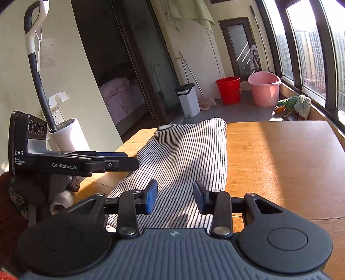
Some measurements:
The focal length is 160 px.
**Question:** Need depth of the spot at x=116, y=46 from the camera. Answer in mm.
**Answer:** 1513mm

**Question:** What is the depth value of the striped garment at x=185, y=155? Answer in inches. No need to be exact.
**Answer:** 11in

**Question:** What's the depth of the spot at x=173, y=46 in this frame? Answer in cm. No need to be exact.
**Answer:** 200cm

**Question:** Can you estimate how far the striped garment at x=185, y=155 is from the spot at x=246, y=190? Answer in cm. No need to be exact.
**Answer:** 12cm

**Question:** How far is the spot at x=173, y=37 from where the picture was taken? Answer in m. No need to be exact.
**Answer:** 1.92m

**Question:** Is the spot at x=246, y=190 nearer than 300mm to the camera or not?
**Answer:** yes

